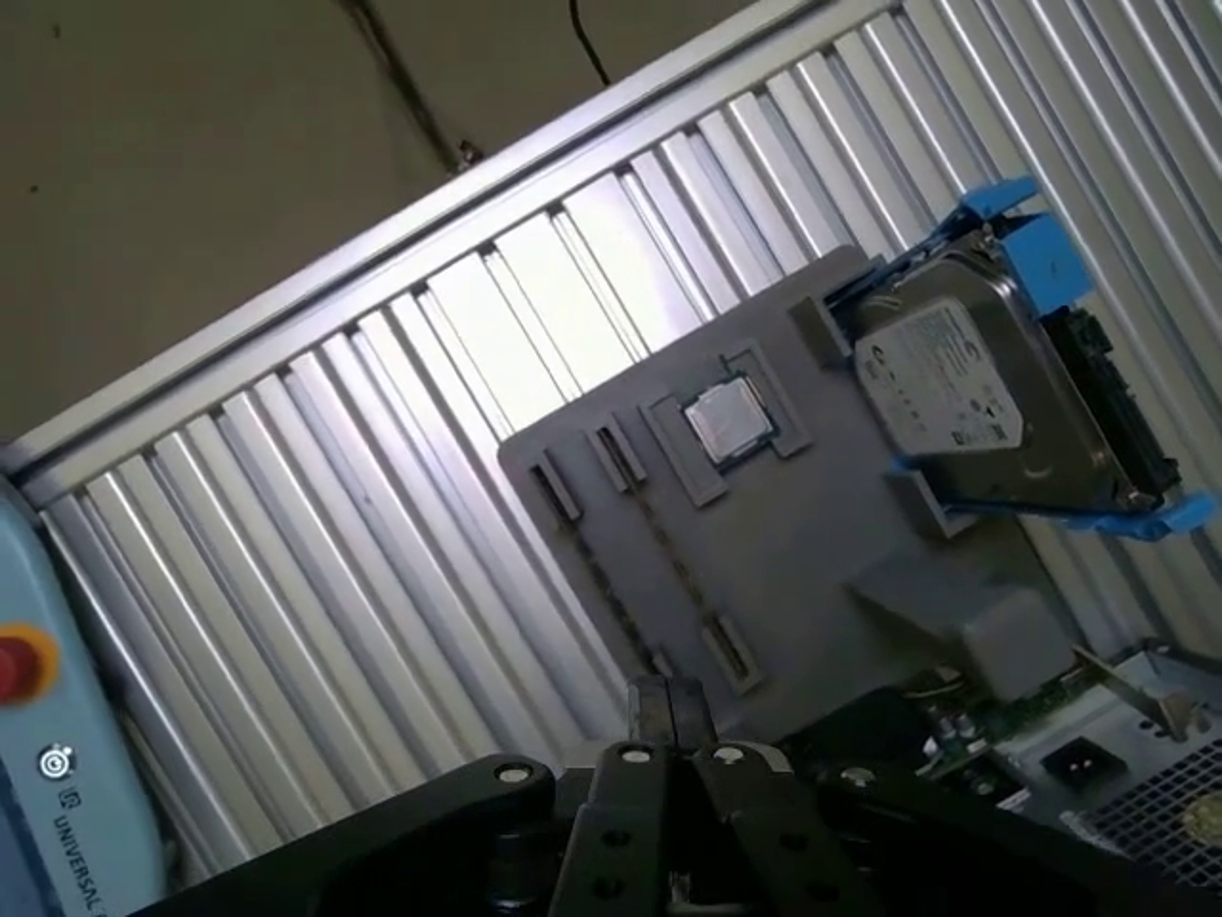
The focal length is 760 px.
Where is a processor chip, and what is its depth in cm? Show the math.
Pixel: (732, 425)
Endpoints: (712, 387), (747, 453)
Apparent span = √((747 − 712)² + (453 − 387)²) = 75 px
True span ≈ 3.5 cm
Distance from the camera = focal length × true span / apparent span = 760 × 3.5 / 75 = 35.5 cm
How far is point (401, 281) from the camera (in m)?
0.374
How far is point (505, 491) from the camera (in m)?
0.377
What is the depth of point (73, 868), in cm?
34.4
